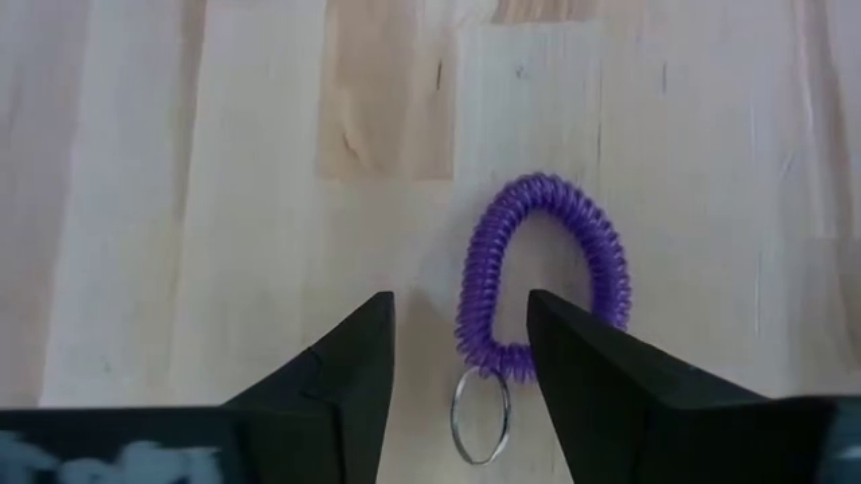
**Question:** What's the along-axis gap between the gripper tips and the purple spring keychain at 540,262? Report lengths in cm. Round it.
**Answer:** Close to 2cm.

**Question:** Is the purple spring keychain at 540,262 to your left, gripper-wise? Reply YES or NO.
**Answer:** NO

